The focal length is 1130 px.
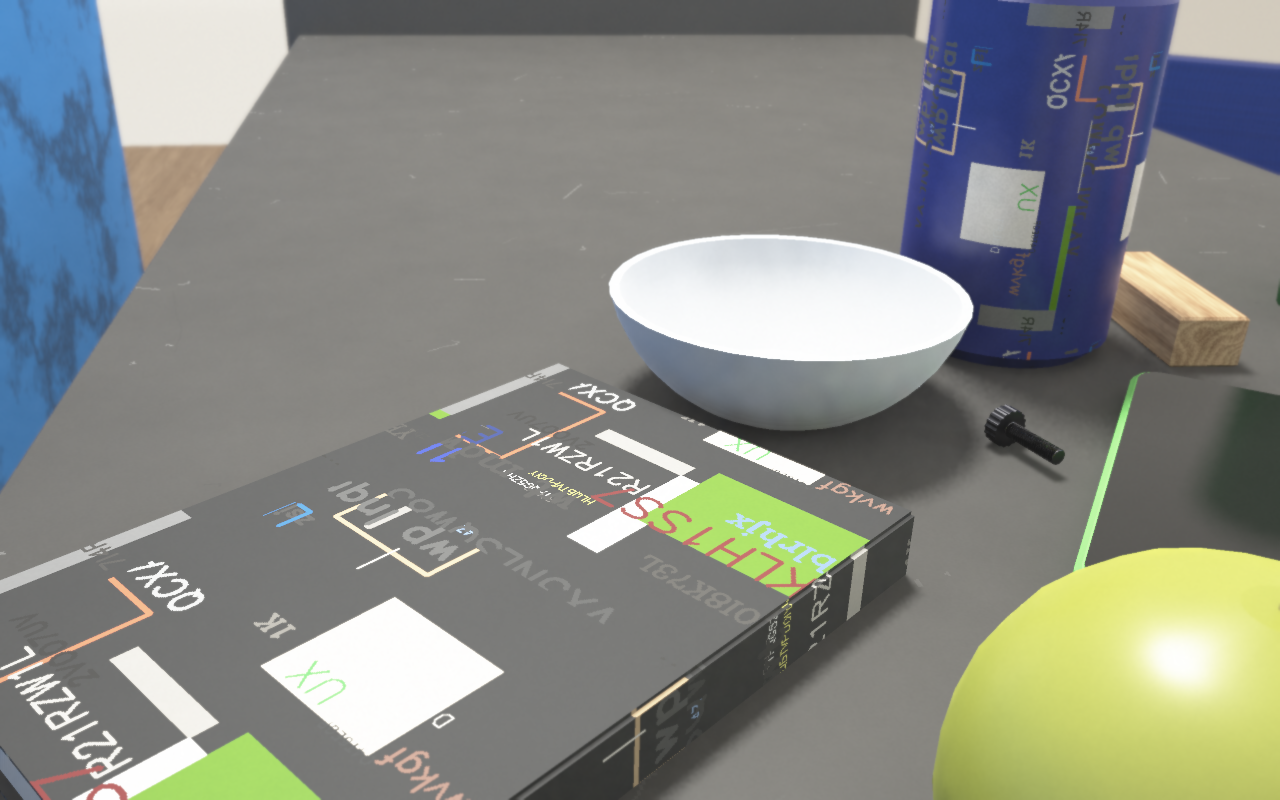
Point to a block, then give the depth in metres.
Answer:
[1176,315], 0.392 metres

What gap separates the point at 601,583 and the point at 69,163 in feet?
2.83

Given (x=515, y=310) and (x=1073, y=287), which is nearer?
(x=1073, y=287)

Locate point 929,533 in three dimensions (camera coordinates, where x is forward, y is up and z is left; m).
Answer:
(0.295, -0.035, -0.076)

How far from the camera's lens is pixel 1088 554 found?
0.27 meters

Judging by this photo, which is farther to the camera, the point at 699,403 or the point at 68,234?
the point at 68,234

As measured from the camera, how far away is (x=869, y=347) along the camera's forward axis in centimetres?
38.1

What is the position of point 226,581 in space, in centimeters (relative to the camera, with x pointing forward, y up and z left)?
(23.8, -3.8, 8.7)

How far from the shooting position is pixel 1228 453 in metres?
0.32

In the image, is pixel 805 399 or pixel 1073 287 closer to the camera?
pixel 805 399

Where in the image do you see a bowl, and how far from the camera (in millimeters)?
[790,319], 398 millimeters

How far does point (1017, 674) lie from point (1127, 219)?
27.0 centimetres

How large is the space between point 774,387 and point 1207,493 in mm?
118

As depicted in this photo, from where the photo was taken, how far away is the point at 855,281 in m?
0.39

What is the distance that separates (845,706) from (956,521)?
8.5 cm

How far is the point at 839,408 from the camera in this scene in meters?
0.32

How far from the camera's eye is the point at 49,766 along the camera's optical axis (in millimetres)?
189

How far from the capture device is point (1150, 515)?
0.29 m

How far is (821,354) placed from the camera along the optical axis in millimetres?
389
